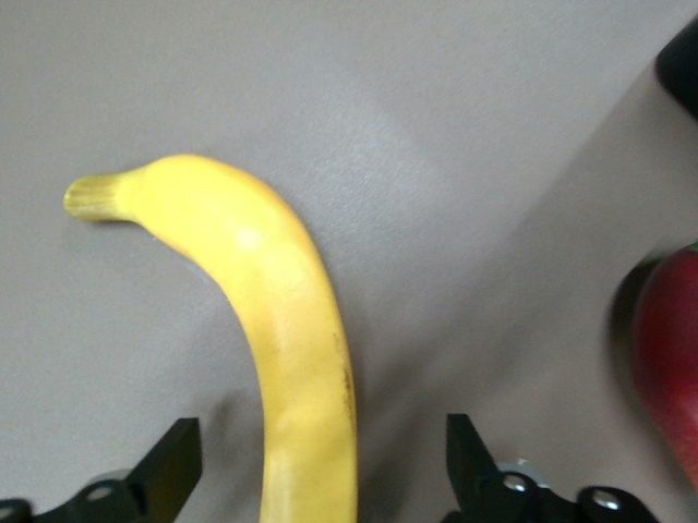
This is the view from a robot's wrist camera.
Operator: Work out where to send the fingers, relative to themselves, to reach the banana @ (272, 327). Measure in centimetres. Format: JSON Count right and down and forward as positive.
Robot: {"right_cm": -1.6, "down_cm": -4.4, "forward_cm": -2.2}
